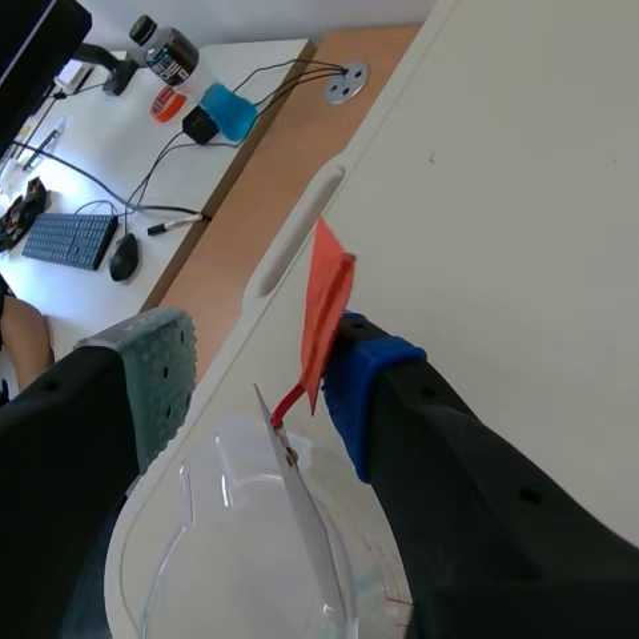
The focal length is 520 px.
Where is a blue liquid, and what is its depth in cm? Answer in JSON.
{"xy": [233, 113], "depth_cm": 85.3}
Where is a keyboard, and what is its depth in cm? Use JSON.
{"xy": [61, 238], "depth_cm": 114.6}
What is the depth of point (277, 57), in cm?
90.9
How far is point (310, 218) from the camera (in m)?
0.36
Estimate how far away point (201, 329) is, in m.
0.75
